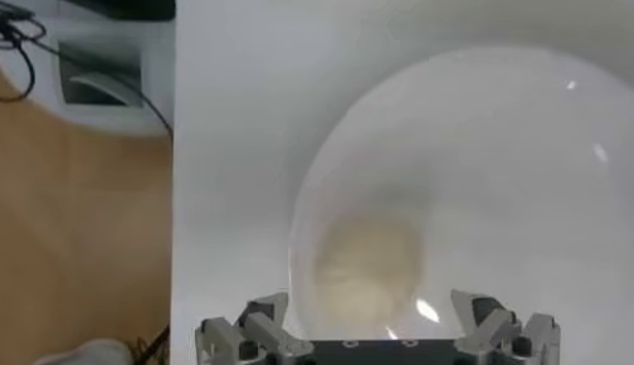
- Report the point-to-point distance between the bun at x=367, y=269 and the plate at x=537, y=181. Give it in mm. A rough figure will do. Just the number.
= 147
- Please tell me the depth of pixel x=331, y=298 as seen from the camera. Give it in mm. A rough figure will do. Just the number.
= 320
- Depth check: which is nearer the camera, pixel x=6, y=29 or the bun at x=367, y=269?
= bun at x=367, y=269
